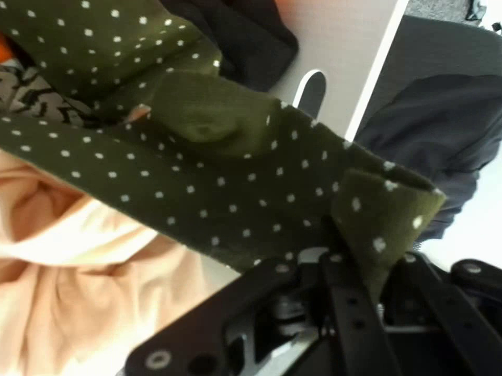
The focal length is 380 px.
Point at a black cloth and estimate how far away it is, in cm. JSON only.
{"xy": [436, 132], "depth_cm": 36.2}
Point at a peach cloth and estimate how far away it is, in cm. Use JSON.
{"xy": [68, 282], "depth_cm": 24.5}
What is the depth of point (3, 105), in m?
0.210
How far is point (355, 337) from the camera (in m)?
0.083
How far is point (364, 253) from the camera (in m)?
0.131
